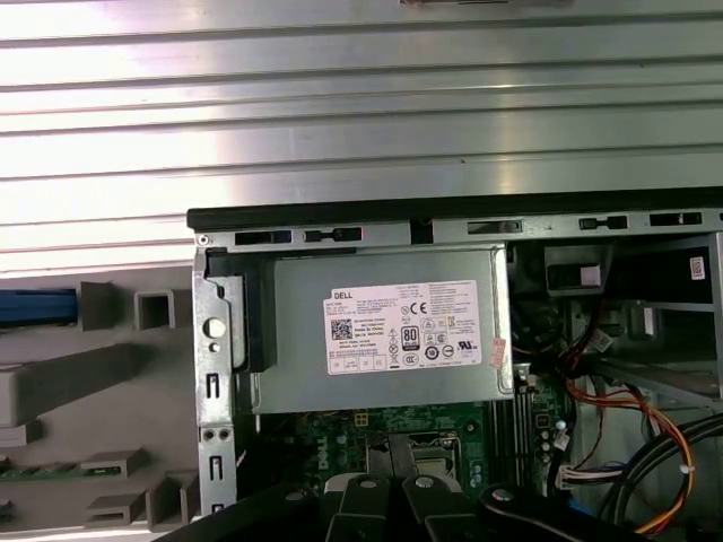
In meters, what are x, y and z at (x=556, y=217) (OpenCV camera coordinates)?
(0.095, -0.029, 0.217)

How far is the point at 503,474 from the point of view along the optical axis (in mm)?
358

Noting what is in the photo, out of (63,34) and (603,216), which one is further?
(63,34)

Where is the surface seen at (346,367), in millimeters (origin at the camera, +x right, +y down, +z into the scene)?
(-8, 45, 222)

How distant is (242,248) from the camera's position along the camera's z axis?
0.213 m

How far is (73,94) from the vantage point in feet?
1.250

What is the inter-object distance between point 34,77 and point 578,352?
49.7 cm

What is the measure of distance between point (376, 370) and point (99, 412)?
275 mm

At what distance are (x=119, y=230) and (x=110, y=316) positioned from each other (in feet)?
0.240

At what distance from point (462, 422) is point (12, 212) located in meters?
0.417

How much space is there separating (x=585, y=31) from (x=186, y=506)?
51.8 centimetres

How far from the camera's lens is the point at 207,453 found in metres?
0.204

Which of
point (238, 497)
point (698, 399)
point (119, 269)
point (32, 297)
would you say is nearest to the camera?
point (238, 497)

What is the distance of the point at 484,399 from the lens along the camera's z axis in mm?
223

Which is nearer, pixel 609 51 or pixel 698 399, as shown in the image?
pixel 698 399

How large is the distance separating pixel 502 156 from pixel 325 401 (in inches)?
10.84

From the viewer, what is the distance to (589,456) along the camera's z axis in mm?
335

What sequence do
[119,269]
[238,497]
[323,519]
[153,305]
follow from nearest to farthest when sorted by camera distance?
[323,519] < [238,497] < [153,305] < [119,269]

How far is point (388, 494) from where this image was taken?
0.109 metres

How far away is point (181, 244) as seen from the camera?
1.244ft

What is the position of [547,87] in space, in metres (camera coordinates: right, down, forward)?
(0.164, -0.167, 0.392)

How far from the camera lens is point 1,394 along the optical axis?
9.08 inches
